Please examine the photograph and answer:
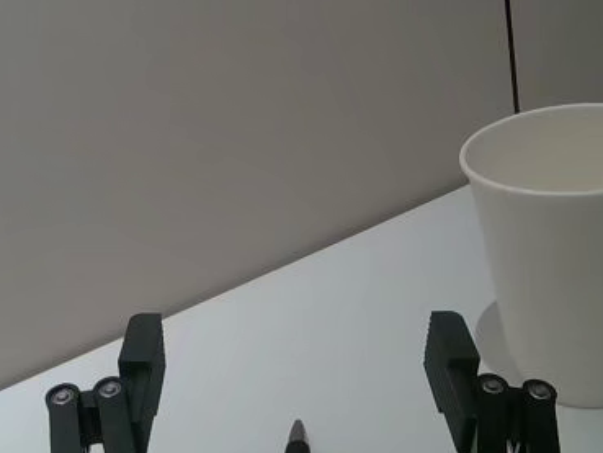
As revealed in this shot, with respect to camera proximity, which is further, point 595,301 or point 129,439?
point 595,301

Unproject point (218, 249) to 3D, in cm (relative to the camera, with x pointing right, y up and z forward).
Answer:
(-5.7, -1.5, 43.6)

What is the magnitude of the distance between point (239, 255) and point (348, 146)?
0.354 feet

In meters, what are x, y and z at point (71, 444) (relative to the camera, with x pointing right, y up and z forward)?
(-0.053, -0.050, 0.146)

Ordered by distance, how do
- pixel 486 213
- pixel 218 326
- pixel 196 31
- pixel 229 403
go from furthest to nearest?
pixel 218 326 > pixel 196 31 > pixel 229 403 > pixel 486 213

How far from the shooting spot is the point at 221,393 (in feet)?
1.16

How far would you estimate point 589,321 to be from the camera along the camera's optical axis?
0.26 metres

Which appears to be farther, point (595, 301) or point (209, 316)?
point (209, 316)

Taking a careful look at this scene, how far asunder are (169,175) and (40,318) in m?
0.12

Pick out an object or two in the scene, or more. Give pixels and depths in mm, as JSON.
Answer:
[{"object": "cup", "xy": [580, 255], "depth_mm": 242}]

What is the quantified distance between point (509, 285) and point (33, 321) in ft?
0.94

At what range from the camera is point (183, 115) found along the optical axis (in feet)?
1.28

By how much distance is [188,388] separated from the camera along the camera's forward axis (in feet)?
1.19

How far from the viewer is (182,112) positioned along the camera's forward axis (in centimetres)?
38.9

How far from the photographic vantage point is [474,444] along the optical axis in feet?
0.49

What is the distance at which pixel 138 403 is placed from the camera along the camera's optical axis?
0.510 ft

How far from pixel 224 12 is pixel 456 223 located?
21.3 centimetres

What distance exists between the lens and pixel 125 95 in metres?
0.37
